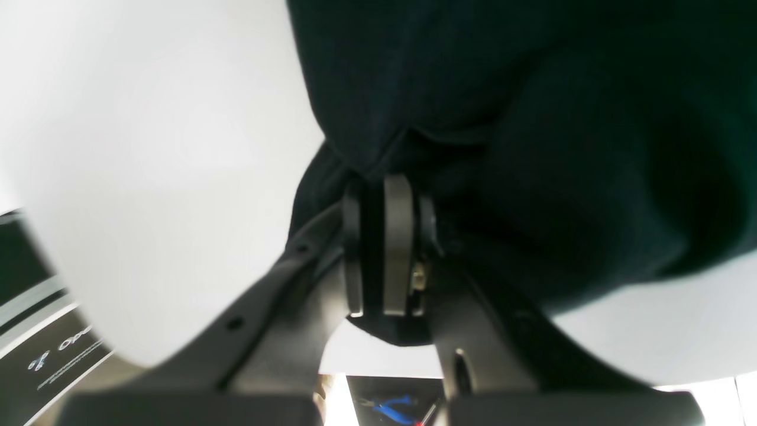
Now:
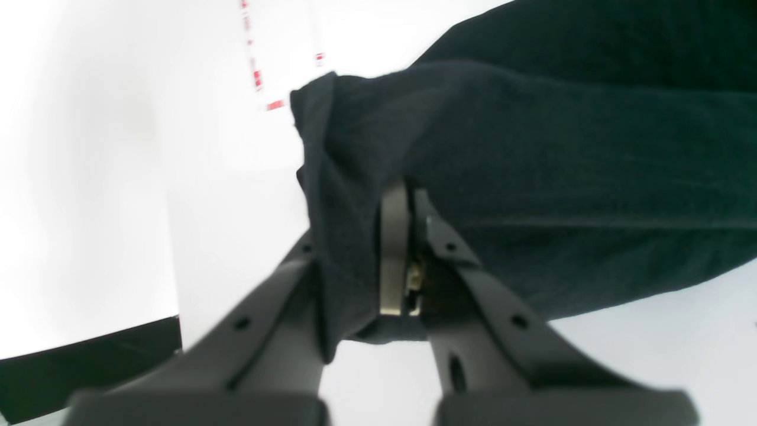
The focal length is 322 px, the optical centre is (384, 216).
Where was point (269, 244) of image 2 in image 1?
[120, 70]
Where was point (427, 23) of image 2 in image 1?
out of view
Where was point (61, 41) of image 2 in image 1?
out of view
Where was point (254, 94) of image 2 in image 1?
out of view
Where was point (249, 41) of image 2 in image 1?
out of view
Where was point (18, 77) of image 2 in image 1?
out of view
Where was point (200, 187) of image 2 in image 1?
out of view
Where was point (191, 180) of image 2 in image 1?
out of view
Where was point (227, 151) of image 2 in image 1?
out of view
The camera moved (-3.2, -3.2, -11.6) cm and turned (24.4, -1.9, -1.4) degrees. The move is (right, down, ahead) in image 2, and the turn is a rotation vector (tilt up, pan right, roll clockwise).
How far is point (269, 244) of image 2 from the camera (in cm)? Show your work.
Match in image 1: (120, 70)
Lens distortion: small
Without the rotation = (120, 70) rotated by (-24.4, 1.9, 1.4) degrees = (162, 212)
Shift in x = 162 - 269 = -107 px
Pixels from centre = 162 - 384 = -222 px
Depth = (focal length * move right - pixels from centre * move ahead) / shift = (322 * (-3.2) - (-222) * (-11.6)) / (-107) = (-1030.4 - 2575.2) / (-107) = -3605.6 / (-107) = 33.7 cm
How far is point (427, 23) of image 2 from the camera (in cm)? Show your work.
Match in image 1: out of view, so can't triangulate
Estimated depth: about 28.5 cm
